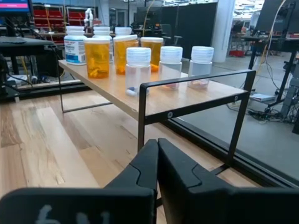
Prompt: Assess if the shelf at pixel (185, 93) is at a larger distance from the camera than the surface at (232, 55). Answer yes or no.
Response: no

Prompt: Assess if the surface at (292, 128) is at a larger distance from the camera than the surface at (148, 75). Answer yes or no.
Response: yes

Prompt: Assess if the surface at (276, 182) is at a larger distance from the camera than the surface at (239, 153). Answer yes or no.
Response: no

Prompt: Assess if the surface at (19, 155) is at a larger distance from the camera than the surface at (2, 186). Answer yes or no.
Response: yes

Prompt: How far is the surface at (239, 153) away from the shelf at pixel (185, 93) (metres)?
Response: It comes to 0.196 m.

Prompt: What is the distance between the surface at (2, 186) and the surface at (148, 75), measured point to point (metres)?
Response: Best guess: 0.282 m.

